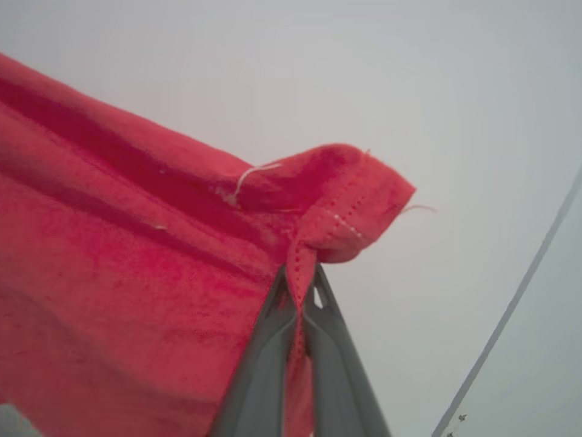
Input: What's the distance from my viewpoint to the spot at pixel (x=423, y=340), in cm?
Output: Approx. 37.9 centimeters
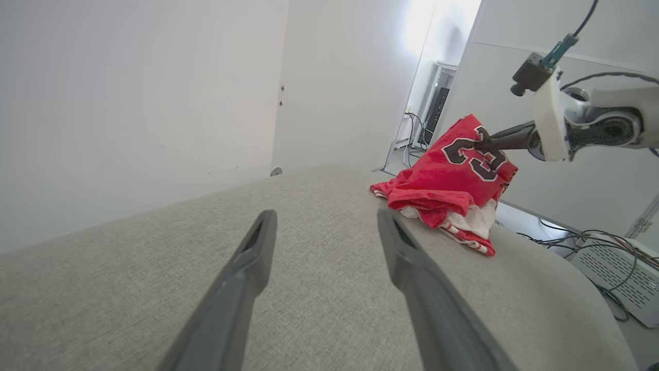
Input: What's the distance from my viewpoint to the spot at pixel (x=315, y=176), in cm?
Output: Approx. 43.9 centimeters
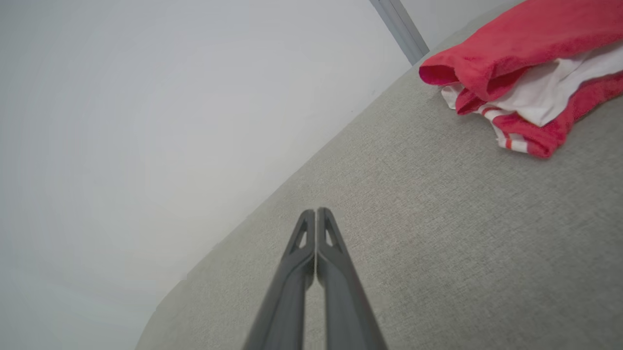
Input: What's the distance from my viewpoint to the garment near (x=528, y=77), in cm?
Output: Approx. 17.4 centimeters
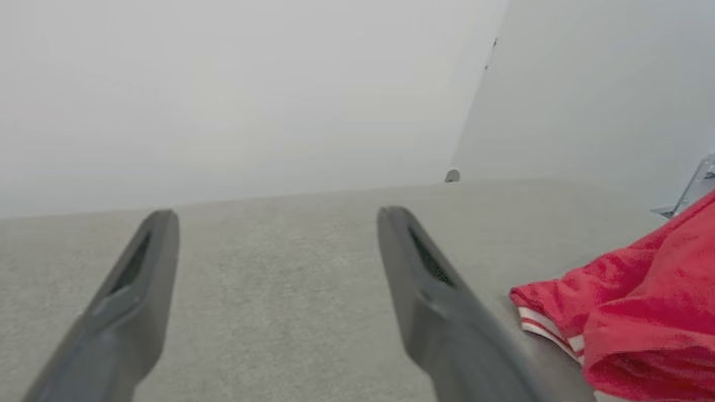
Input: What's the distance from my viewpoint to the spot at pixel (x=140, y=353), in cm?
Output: Approx. 7.7 centimeters
